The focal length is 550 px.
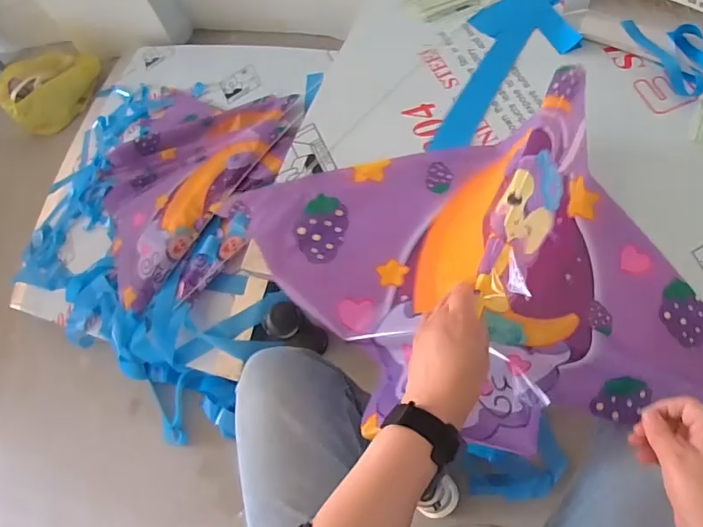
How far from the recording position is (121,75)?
1.454 meters

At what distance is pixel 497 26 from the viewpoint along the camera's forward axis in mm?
763

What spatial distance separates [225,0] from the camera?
137.3 centimetres

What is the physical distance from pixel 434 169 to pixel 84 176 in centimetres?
104.7

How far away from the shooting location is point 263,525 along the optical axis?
533 millimetres

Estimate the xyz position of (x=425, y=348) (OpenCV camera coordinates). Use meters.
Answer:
(0.066, 0.076, 0.481)

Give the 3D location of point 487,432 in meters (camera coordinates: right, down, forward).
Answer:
(0.127, 0.161, 0.491)

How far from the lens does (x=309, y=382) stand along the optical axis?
0.621m

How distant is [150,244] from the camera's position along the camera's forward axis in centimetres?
114.9

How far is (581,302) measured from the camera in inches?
22.39

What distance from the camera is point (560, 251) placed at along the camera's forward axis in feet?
1.961

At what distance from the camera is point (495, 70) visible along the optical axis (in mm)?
735

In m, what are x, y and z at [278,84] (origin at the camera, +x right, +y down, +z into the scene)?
(-0.207, -0.448, 1.331)
